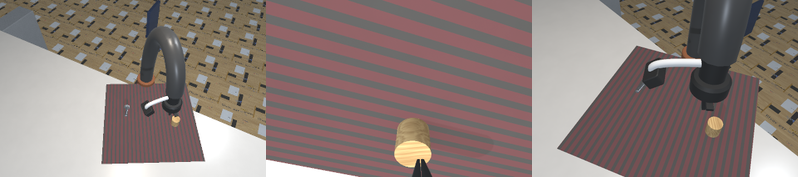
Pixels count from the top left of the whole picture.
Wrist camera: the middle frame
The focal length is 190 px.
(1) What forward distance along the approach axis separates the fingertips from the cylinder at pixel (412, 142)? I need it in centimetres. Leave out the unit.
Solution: 4.0
